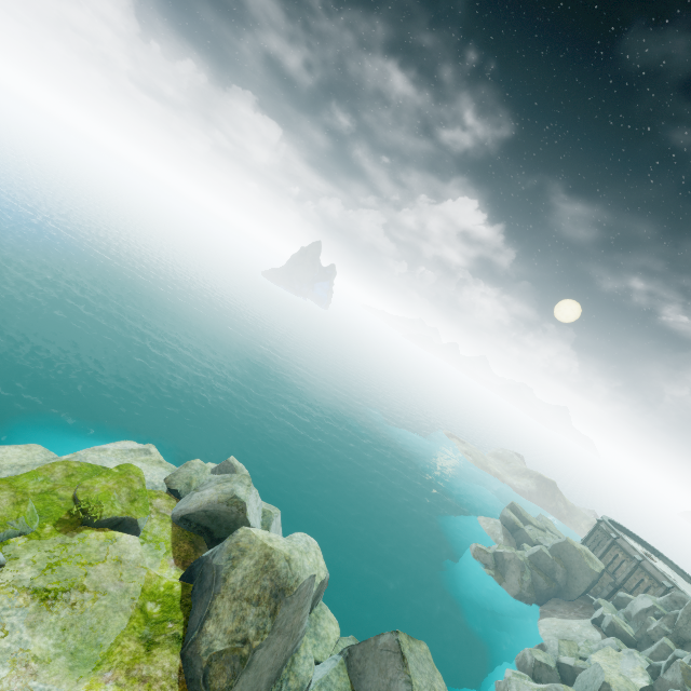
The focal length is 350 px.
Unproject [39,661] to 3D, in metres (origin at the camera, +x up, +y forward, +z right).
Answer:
(-8.68, 9.49, -8.41)

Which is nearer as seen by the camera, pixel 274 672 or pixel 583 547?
pixel 274 672

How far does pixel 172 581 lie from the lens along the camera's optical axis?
44.3 ft

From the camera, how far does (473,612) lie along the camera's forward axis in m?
38.7

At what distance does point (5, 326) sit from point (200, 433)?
27.4 meters

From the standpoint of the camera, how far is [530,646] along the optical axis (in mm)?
34719

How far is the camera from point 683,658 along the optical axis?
84.2ft

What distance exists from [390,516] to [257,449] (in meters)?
26.7

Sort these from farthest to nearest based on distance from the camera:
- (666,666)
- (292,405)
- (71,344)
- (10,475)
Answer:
(292,405) > (71,344) > (666,666) > (10,475)

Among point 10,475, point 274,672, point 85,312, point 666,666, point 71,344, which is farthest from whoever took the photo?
point 85,312

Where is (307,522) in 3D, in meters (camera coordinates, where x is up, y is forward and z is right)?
(-24.76, 48.47, -5.38)

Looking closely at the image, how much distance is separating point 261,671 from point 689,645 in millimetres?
38554

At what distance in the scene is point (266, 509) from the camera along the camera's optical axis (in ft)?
67.5

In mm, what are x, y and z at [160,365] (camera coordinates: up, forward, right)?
(-3550, 61406, -32910)

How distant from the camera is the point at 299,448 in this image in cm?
5331

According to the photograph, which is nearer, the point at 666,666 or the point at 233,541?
the point at 233,541

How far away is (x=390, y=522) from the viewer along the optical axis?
187 feet

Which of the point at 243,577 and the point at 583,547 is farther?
the point at 583,547

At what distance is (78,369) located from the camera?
42375mm

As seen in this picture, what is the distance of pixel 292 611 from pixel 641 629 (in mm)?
39240

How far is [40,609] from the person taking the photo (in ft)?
34.1

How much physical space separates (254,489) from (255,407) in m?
48.2

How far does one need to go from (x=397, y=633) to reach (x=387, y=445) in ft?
212
